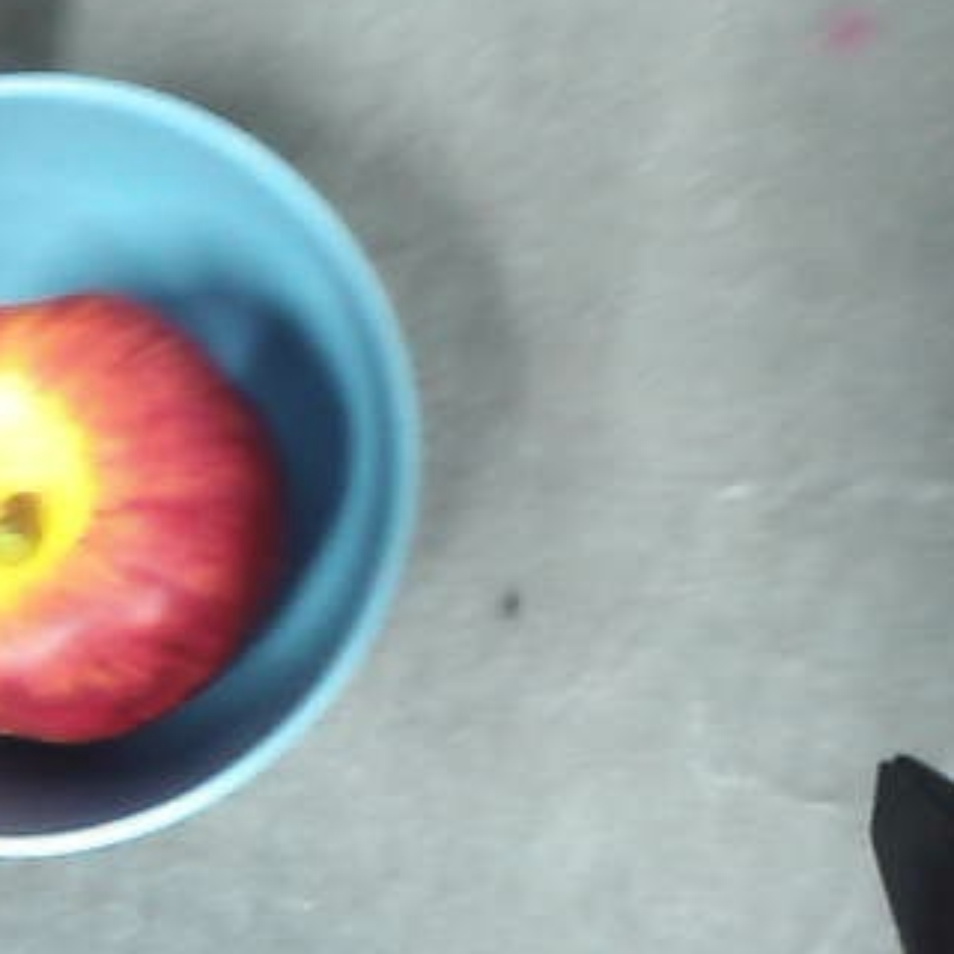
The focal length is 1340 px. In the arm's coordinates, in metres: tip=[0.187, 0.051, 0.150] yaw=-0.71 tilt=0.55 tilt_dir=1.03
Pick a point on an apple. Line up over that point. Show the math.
Apple: pixel (46, 487)
Where the gripper would land: (490, 756)
Error right in the picture ≈ -0.064 m
Error up in the picture ≈ 0.040 m
Picture right, in the arm's axes = (cos(yaw), sin(yaw)) = (cos(-0.71), sin(-0.71)) = (0.758, -0.652)
Picture up, in the arm's axes = (-sin(yaw), cos(yaw)) = (0.652, 0.758)
Move = error right × picture right + error up × picture up = -0.064 × (0.758, -0.652) + 0.040 × (0.652, 0.758) = (-0.022, 0.072) m
Target = tip + move = (0.187, 0.051) + (-0.022, 0.072) = (0.165, 0.123) m
Length of the move = √((-0.022)² + 0.072²) = 0.075 m
Lined up before the move (within 0.02 m)? 0.075 ≥ 0.02, so no
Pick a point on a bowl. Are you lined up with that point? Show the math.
Bowl: pixel (25, 186)
Where the gripper would land: (490, 756)
Error right in the picture ≈ -0.083 m
Error up in the picture ≈ 0.099 m
Picture right, in the arm's axes = (cos(yaw), sin(yaw)) = (cos(-0.71), sin(-0.71)) = (0.758, -0.652)
Picture up, in the arm's axes = (-sin(yaw), cos(yaw)) = (0.652, 0.758)
Move = error right × picture right + error up × picture up = -0.083 × (0.758, -0.652) + 0.099 × (0.652, 0.758) = (0.002, 0.129) m
Target = tip + move = (0.187, 0.051) + (0.002, 0.129) = (0.189, 0.180) m
Length of the move = √(0.002² + 0.129²) = 0.129 m
Lined up (within 0.02 m)? 0.129 ≥ 0.02, so no
